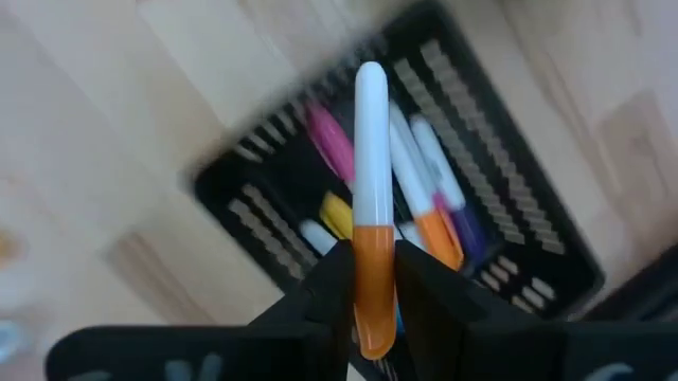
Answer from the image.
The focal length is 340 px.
The left/right gap between the gripper fingers and the black basket at pixel 530,227 measures 83 mm right.
The gripper-frame move from the fingertips to the orange-capped marker at pixel 371,191 is 2 mm left, 21 mm up and 3 mm back.
To be level with the black basket at pixel 530,227, the gripper must still advance 57 mm.
